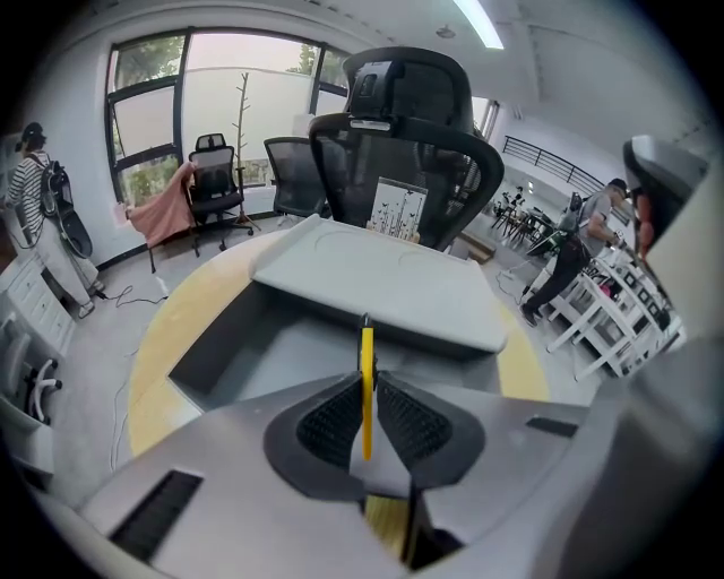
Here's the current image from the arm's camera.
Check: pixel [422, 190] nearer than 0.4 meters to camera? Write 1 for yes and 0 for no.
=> 1
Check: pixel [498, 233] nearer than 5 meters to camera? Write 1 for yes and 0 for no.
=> 1
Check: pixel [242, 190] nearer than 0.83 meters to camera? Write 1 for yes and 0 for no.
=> 0
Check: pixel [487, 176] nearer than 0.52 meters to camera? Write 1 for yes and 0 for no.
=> 1
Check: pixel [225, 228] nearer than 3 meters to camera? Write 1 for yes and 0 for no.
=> 1
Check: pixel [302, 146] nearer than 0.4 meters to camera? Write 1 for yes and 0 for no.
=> 0
